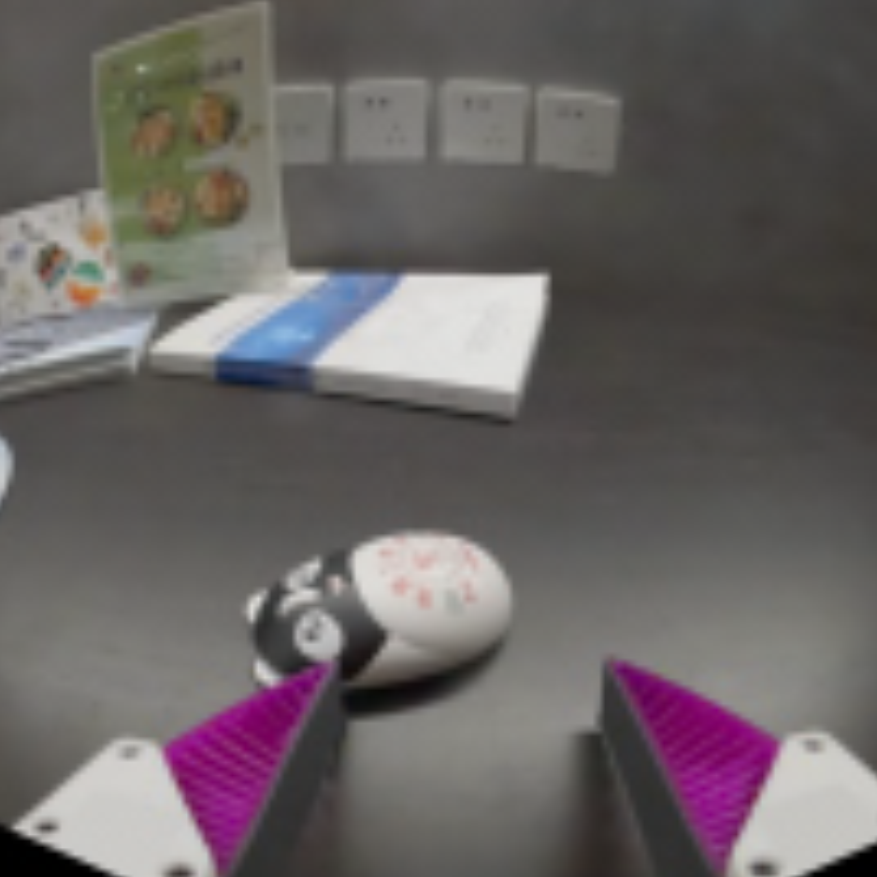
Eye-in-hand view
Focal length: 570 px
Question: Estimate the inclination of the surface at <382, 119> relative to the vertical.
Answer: 0°

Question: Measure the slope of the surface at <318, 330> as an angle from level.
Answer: 3°

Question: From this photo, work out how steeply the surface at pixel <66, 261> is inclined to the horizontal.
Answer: 75°

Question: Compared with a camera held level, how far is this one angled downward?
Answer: 31°

